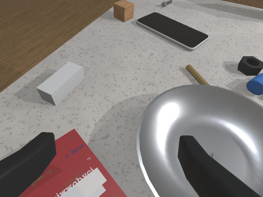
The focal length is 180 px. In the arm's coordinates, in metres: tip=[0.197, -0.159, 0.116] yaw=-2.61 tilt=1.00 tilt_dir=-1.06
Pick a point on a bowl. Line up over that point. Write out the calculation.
Bowl: at (211, 127)
Going straight down, the gripper lands at: (117, 183)
Gap right in the picture ≈ 0.115 m
Gap up in the picture ≈ 0.071 m
Picture right, in the arm's axes = (cos(yaw), sin(yaw)) = (cos(-2.61), sin(-2.61)) = (-0.862, -0.507)
Picture up, in the arm's axes = (-sin(yaw), cos(yaw)) = (0.507, -0.862)
Move = gap right × picture right + gap up × picture up = 0.115 × (-0.862, -0.507) + 0.071 × (0.507, -0.862) = (-0.063, -0.120) m
New position = tip + move = (0.197, -0.159) + (-0.063, -0.120) = (0.134, -0.279) m
Distance to move = √((-0.063)² + (-0.120)²) = 0.136 m
Lined up before moving (within 0.02 m)? 0.136 ≥ 0.02, so no
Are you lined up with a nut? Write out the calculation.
Nut: at (249, 68)
Going straight down, the gripper lands at: (117, 183)
Gap right in the picture ≈ 0.205 m
Gap up in the picture ≈ 0.182 m
Picture right, in the arm's axes = (cos(yaw), sin(yaw)) = (cos(-2.61), sin(-2.61)) = (-0.862, -0.507)
Picture up, in the arm's axes = (-sin(yaw), cos(yaw)) = (0.507, -0.862)
Move = gap right × picture right + gap up × picture up = 0.205 × (-0.862, -0.507) + 0.182 × (0.507, -0.862) = (-0.084, -0.261) m
New position = tip + move = (0.197, -0.159) + (-0.084, -0.261) = (0.113, -0.420) m
Distance to move = √((-0.084)² + (-0.261)²) = 0.274 m
Lined up (within 0.02 m)? 0.274 ≥ 0.02, so no
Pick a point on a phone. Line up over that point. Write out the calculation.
Phone: at (173, 31)
Going straight down, the gripper lands at: (117, 183)
Gap right in the picture ≈ 0.095 m
Gap up in the picture ≈ 0.299 m
Picture right, in the arm's axes = (cos(yaw), sin(yaw)) = (cos(-2.61), sin(-2.61)) = (-0.862, -0.507)
Picture up, in the arm's axes = (-sin(yaw), cos(yaw)) = (0.507, -0.862)
Move = gap right × picture right + gap up × picture up = 0.095 × (-0.862, -0.507) + 0.299 × (0.507, -0.862) = (0.070, -0.306) m
New position = tip + move = (0.197, -0.159) + (0.070, -0.306) = (0.267, -0.465) m
Distance to move = √(0.070² + (-0.306)²) = 0.314 m
Lined up before moving (within 0.02 m)? 0.314 ≥ 0.02, so no
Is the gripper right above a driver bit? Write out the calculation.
Driver bit: at (196, 75)
Going straight down, the gripper lands at: (117, 183)
Gap right in the picture ≈ 0.113 m
Gap up in the picture ≈ 0.165 m
Picture right, in the arm's axes = (cos(yaw), sin(yaw)) = (cos(-2.61), sin(-2.61)) = (-0.862, -0.507)
Picture up, in the arm's axes = (-sin(yaw), cos(yaw)) = (0.507, -0.862)
Move = gap right × picture right + gap up × picture up = 0.113 × (-0.862, -0.507) + 0.165 × (0.507, -0.862) = (-0.014, -0.200) m
New position = tip + move = (0.197, -0.159) + (-0.014, -0.200) = (0.183, -0.359) m
Distance to move = √((-0.014)² + (-0.200)²) = 0.200 m
Lined up (within 0.02 m)? 0.200 ≥ 0.02, so no
